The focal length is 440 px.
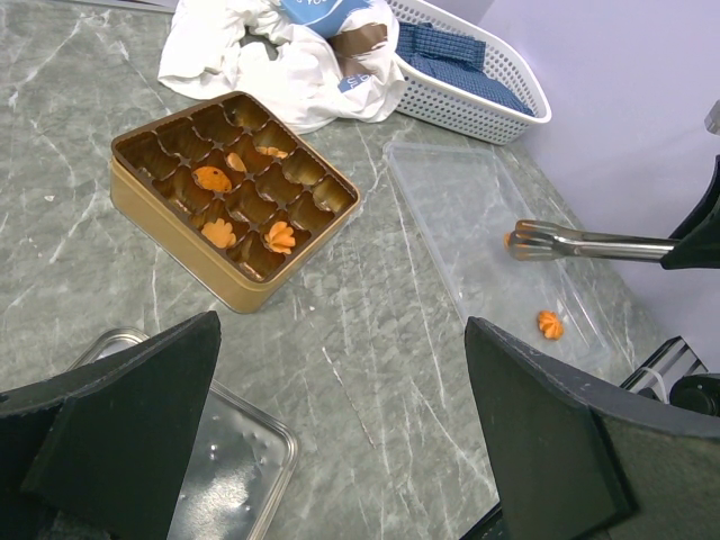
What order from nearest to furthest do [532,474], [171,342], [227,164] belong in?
1. [532,474]
2. [171,342]
3. [227,164]

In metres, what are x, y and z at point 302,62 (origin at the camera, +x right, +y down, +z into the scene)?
(-0.075, -0.282, 0.586)

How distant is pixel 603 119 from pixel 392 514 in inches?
28.79

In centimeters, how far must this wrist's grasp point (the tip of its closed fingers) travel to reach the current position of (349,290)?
33.6

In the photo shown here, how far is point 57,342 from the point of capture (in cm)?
33.5

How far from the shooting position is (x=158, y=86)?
0.51m

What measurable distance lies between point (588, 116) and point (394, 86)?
392 mm

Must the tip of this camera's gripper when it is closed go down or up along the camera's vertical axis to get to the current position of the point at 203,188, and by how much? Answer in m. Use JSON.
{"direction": "up", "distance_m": 0.095}

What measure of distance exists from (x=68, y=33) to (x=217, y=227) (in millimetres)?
312

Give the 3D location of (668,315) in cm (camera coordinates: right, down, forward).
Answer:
(53.9, 7.4, 75.6)

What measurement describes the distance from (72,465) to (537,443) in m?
0.09

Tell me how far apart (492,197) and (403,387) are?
15.29 inches

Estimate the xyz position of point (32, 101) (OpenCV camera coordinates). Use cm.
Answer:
(-32.0, -16.8, 42.7)

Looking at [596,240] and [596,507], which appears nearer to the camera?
[596,507]

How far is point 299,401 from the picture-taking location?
39.8cm

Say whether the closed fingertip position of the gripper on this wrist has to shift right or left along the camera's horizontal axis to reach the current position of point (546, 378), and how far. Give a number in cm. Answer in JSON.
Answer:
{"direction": "right", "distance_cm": 4.4}

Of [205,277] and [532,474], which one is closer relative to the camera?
[532,474]

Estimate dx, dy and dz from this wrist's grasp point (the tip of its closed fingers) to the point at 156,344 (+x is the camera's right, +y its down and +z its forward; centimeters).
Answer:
(-4.5, 0.0, -3.9)

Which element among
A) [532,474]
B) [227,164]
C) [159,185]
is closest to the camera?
[532,474]

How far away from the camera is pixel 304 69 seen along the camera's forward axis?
585 millimetres

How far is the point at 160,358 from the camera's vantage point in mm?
107

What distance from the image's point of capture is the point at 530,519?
92 mm

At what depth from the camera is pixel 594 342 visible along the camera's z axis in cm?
63.9

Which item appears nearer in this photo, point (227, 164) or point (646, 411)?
point (646, 411)

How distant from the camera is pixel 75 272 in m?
0.37

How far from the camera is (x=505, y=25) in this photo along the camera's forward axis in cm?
85.9

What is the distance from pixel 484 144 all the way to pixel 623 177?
246mm
